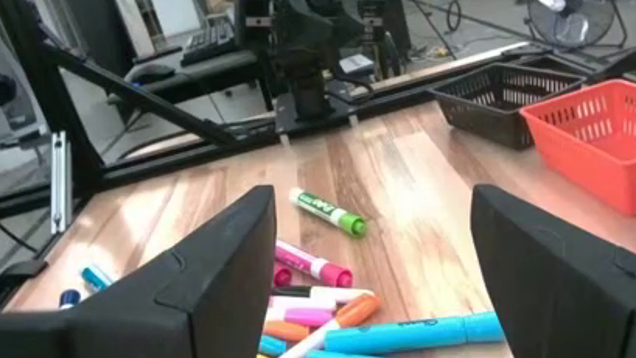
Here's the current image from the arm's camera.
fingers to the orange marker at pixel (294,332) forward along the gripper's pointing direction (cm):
19.0
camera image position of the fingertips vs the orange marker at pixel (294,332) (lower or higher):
higher
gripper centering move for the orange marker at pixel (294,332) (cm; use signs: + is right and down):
[-3.3, 22.0]
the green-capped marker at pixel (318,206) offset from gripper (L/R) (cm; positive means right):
-1.8
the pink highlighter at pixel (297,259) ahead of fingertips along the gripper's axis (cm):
27.3
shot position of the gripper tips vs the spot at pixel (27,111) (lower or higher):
lower
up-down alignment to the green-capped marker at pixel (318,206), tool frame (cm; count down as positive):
21.4
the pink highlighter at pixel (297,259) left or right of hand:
left
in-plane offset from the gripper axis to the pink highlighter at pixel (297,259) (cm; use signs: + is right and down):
[-3.5, 21.7]
